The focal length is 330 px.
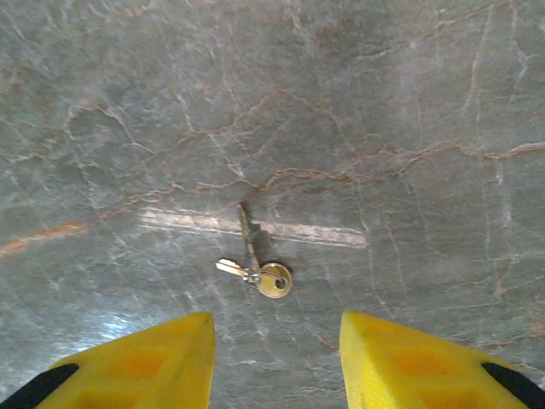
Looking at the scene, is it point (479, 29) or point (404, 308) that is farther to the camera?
point (404, 308)

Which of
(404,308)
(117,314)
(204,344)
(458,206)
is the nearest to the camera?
(204,344)

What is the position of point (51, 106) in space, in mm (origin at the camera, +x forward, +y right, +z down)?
(118, -80, -34)

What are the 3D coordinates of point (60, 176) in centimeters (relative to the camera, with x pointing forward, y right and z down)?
(13.0, -8.4, -1.0)

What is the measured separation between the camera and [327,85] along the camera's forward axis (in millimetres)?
100

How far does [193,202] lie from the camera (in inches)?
4.90

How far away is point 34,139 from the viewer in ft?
0.408

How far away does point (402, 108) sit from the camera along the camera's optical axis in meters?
0.099

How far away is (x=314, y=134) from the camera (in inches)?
4.19

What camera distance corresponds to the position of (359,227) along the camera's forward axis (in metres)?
0.118

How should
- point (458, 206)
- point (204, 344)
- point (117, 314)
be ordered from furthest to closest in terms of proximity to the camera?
point (117, 314) → point (458, 206) → point (204, 344)

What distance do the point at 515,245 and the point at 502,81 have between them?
55 mm

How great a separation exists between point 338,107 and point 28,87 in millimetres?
108

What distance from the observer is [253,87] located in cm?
10.3

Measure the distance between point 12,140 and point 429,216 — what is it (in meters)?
0.156

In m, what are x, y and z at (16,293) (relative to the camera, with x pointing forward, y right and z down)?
(0.164, -0.129, 0.046)

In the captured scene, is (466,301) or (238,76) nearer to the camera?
(238,76)

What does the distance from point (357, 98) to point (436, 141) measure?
2.7 centimetres

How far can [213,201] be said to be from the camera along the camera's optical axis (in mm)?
123

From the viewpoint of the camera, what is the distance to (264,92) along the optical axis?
103 millimetres

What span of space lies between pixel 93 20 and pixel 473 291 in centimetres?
15.8

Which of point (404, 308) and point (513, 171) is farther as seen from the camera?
point (404, 308)

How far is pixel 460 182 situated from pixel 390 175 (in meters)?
0.022
